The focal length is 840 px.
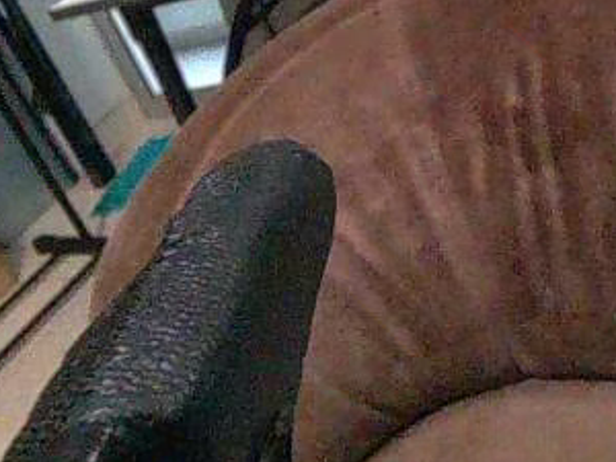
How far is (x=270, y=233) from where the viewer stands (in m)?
0.081

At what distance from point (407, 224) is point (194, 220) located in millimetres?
586

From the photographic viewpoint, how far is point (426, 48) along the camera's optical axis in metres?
0.644

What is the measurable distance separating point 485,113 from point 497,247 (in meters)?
0.107

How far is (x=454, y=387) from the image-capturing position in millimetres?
720

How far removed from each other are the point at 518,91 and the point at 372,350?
236mm

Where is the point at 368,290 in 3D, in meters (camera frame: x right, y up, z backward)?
(0.049, -0.046, -0.671)

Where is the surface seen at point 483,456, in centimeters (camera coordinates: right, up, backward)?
(13.7, -17.5, -66.3)

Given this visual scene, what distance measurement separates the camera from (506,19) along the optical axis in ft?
2.008

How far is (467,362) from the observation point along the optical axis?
2.320 feet

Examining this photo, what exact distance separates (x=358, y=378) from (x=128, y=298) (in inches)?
24.75

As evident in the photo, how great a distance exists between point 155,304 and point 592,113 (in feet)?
1.856

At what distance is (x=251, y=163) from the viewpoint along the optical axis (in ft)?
0.307

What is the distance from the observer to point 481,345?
70.0 cm

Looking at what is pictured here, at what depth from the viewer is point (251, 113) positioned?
677mm

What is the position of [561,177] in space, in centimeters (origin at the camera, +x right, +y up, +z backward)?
(19.0, 3.9, -61.1)

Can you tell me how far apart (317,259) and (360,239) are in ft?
1.868

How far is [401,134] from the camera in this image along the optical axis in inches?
25.59
